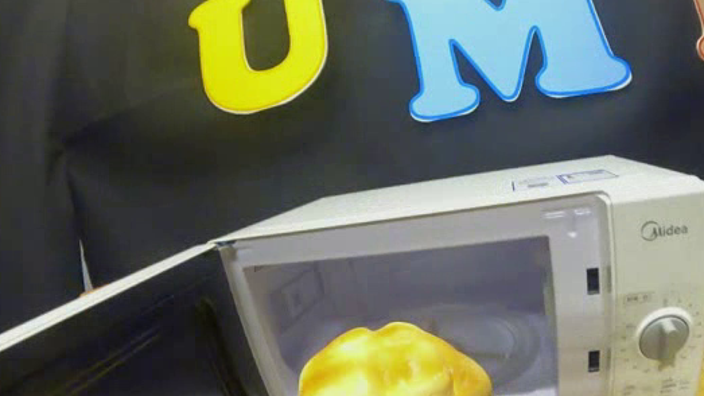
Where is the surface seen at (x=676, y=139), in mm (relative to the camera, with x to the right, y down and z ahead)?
(437, -104, 481)

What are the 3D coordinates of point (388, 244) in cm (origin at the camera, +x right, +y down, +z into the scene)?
(2.3, 3.4, 28.4)

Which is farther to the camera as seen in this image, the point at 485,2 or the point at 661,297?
the point at 485,2

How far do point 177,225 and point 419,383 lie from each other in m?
0.780

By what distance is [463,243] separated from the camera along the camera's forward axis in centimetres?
26.9

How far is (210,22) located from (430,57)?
442 millimetres

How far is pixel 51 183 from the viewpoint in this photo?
83.7cm

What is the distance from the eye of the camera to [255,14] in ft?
2.382

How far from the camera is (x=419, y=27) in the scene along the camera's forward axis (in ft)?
2.020

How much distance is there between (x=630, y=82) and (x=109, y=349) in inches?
25.98

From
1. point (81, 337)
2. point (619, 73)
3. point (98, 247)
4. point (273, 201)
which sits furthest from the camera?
point (98, 247)

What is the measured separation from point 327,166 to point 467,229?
44.2cm

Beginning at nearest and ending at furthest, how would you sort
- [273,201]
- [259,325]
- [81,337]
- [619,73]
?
[81,337], [259,325], [619,73], [273,201]

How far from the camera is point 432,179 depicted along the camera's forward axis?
2.059 feet

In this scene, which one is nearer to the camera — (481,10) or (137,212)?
(481,10)

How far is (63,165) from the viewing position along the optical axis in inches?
34.41

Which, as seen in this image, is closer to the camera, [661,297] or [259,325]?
[661,297]

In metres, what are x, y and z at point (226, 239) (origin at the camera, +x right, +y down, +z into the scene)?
(-0.104, 0.037, 0.353)

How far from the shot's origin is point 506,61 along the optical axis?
1.867 feet

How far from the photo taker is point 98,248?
878 millimetres

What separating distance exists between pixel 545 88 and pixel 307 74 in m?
0.367

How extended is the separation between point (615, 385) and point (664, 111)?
1.481 ft

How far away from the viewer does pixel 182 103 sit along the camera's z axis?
786 mm
